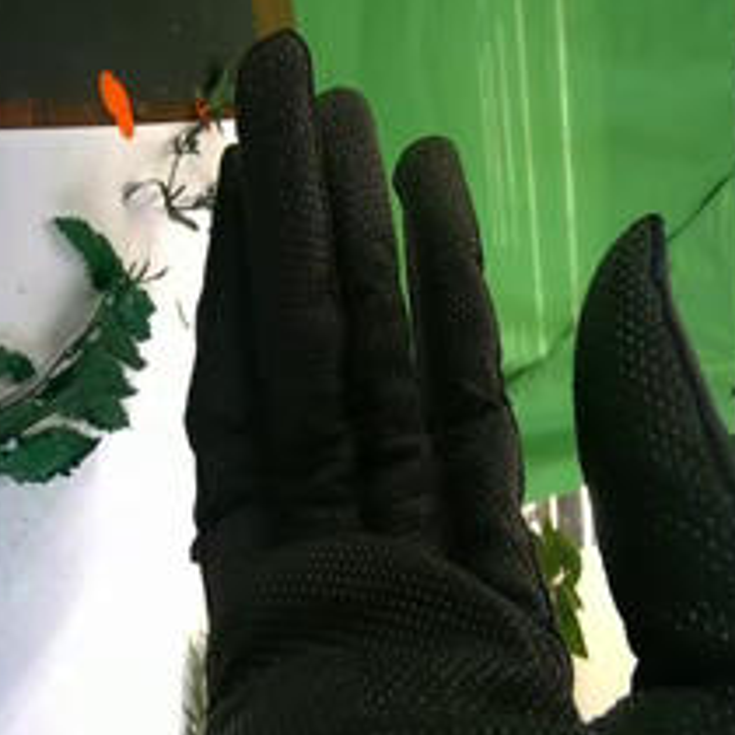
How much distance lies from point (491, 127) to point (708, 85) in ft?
2.085

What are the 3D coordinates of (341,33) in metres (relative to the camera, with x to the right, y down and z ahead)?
(-0.084, -0.600, 1.265)

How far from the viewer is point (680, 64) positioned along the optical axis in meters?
1.201

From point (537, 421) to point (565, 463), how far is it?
137mm

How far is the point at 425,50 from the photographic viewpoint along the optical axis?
127.0cm

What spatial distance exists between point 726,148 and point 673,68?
21.3 cm

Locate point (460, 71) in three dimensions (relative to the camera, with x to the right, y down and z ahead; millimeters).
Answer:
(297, -533, 1269)

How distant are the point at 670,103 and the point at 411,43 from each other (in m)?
0.807

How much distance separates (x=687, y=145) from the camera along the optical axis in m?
1.220

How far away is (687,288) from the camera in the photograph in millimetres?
1256

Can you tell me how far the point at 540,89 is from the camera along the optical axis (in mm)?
1252

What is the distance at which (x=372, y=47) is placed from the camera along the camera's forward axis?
1.292 m

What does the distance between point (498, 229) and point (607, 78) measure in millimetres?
405

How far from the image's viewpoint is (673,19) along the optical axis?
1193 millimetres

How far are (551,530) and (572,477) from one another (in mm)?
1631

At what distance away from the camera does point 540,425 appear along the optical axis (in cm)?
141.7

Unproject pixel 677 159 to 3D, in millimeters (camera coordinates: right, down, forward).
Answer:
(969, -366, 1229)

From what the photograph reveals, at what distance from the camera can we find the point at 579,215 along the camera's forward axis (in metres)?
1.288
